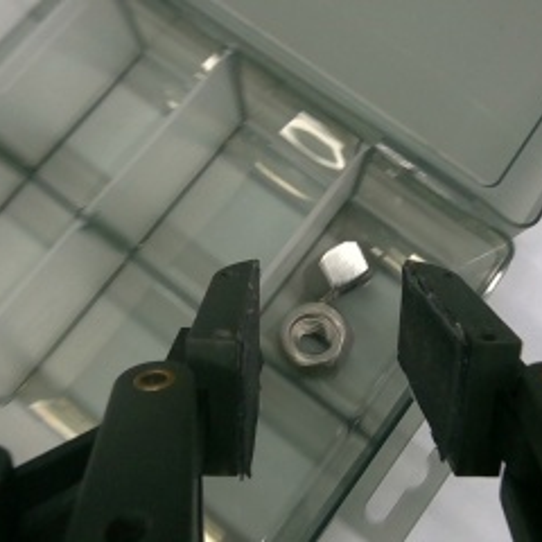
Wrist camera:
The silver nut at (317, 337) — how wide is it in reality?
2.2 cm

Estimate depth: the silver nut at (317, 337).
16.2 cm

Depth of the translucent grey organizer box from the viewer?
17.7 cm

